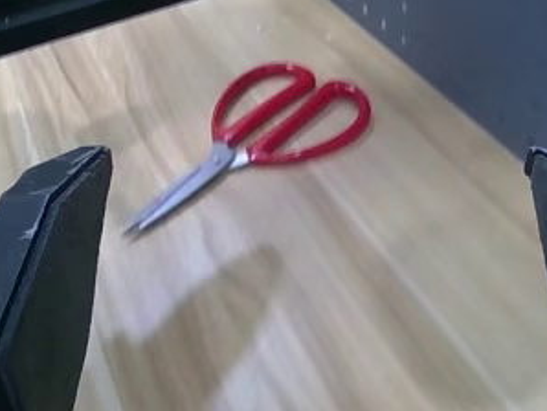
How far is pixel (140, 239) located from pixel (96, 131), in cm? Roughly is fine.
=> 10 cm.
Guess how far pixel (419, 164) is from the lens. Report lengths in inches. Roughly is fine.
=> 15 in.
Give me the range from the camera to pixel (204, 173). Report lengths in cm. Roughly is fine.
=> 39 cm.
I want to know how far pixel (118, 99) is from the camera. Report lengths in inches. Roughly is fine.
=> 18 in.
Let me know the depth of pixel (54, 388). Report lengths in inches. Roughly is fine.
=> 4 in.
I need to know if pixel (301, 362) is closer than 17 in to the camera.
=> Yes.
